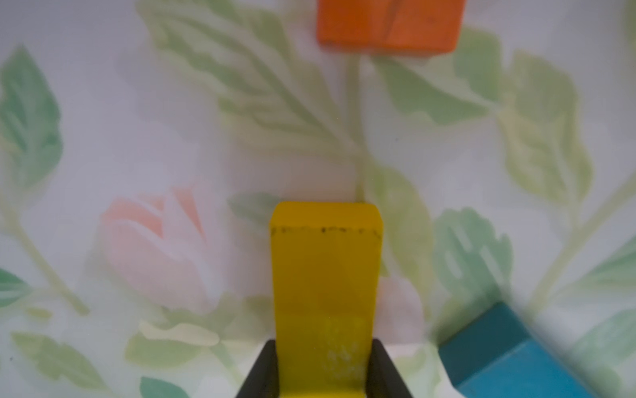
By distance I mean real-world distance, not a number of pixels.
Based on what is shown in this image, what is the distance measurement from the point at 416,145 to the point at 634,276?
90 millimetres

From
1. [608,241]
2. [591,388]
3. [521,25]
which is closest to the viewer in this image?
[521,25]

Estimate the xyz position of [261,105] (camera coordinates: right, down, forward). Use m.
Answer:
(-0.015, -0.023, 0.071)

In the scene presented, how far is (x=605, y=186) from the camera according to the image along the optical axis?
0.078 meters

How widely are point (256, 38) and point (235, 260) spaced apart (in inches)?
2.45

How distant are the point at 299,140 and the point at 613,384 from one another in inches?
6.15

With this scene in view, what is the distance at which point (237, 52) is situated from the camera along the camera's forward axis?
0.066 meters

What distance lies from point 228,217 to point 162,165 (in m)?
0.023

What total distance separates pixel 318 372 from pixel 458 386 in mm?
47

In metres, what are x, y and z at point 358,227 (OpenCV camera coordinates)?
(0.010, 0.006, 0.067)

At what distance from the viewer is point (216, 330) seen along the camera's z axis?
103 millimetres

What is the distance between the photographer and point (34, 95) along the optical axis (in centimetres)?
7.3

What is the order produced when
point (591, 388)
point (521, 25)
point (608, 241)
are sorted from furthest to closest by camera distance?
point (591, 388), point (608, 241), point (521, 25)

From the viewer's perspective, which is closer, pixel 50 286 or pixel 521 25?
pixel 521 25

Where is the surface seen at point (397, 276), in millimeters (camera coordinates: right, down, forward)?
(27, 25, 92)

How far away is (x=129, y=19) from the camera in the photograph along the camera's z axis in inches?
2.57

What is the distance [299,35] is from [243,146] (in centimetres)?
3.1

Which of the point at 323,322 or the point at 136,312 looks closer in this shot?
the point at 323,322

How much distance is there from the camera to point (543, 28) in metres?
0.063

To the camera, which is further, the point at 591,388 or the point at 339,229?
the point at 591,388

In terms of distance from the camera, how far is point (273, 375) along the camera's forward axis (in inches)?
3.18

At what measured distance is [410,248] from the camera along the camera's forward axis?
87 mm

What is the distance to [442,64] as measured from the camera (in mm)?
67
